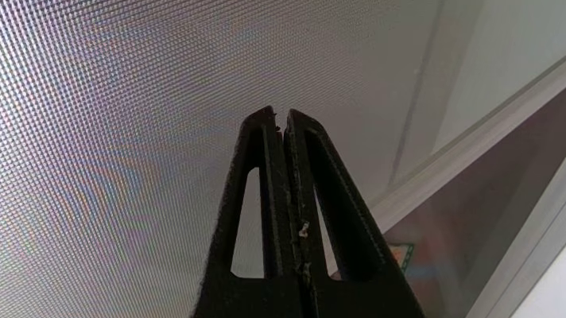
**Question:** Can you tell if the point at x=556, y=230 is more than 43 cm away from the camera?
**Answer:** yes

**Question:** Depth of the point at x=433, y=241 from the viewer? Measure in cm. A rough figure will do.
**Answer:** 71 cm

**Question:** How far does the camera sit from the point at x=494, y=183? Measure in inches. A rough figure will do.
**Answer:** 24 in

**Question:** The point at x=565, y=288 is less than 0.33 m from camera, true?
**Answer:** no

